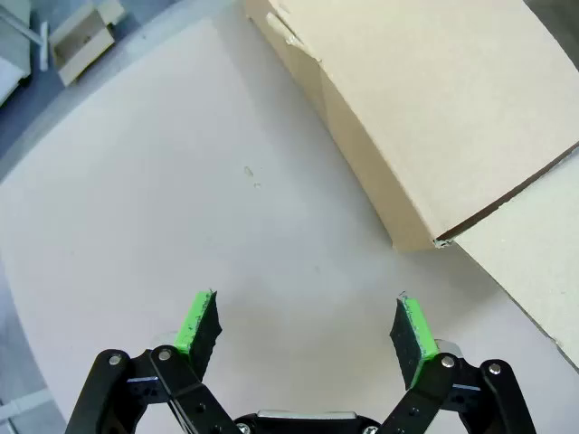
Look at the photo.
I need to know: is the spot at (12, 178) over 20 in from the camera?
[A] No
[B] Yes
A
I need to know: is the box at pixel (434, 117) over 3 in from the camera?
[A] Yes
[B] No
A
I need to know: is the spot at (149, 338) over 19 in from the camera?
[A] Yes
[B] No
B
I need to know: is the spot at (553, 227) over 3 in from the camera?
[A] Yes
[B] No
A
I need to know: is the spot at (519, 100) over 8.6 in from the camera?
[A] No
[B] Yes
A
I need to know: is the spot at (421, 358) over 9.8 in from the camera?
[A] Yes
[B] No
B
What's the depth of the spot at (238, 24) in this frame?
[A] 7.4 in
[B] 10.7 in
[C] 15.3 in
B
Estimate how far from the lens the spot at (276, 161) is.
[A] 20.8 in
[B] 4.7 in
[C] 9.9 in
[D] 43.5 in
C
